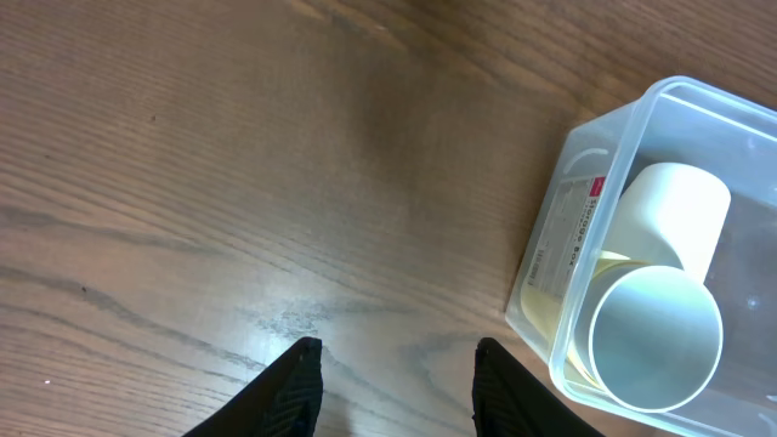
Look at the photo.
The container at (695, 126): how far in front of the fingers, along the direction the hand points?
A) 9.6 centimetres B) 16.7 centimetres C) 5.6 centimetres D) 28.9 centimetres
B
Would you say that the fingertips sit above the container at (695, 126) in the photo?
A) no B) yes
A
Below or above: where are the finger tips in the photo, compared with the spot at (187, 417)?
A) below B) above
B
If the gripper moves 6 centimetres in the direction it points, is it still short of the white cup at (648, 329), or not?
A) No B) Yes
B
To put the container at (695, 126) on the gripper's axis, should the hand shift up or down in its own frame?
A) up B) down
A
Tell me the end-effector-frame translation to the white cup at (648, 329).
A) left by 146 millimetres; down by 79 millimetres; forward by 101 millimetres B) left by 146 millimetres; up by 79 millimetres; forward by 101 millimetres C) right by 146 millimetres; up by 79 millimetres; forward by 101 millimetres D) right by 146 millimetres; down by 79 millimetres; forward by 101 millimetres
D
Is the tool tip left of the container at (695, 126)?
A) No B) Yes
B
